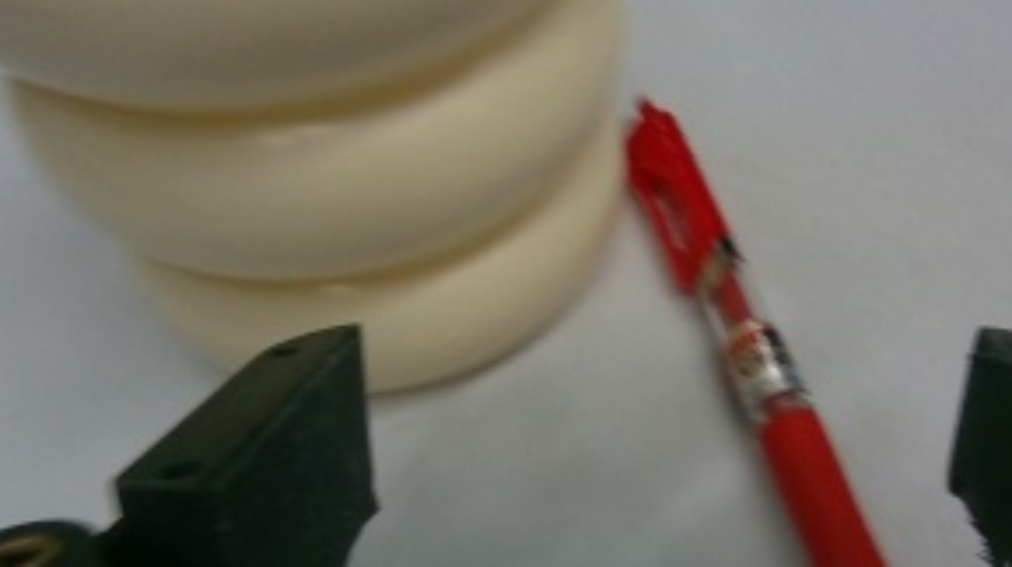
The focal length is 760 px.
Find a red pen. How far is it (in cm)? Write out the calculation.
Position in the image: (775, 432)
Edge pixels: (757, 438), (814, 411)
Apparent span = √((814 − 757)² + (438 − 411)²) = 63 px
Actual span ≈ 1.1 cm
Distance = focal length × actual span ÷ apparent span = 760 × 1.1 ÷ 63 = 13.3 cm
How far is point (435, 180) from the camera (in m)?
0.108
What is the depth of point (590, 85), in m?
0.123
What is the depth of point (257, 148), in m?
0.098
